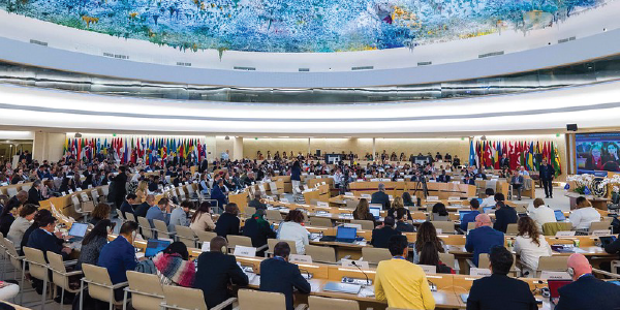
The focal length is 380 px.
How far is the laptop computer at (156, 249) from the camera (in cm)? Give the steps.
Edges: (146, 242), (171, 242)
Physical size across the line of sight ≈ 35.7 cm
Apparent size = 171 − 146 = 25 px
Distance = focal length × physical size ÷ apparent size = 380 × 35.7 ÷ 25 = 542.6 cm
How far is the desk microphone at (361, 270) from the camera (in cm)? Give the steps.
Edges: (353, 260), (369, 283)
Physical size across the line of sight ≈ 33.9 cm
Apparent size = √((369 − 353)² + (283 − 260)²) = 28 px
Distance = focal length × physical size ÷ apparent size = 380 × 33.9 ÷ 28 = 460.1 cm
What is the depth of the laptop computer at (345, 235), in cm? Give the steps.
Edges: (335, 235), (357, 235)
Physical size across the line of sight ≈ 37.8 cm
Apparent size = 357 − 335 = 22 px
Distance = focal length × physical size ÷ apparent size = 380 × 37.8 ÷ 22 = 652.9 cm
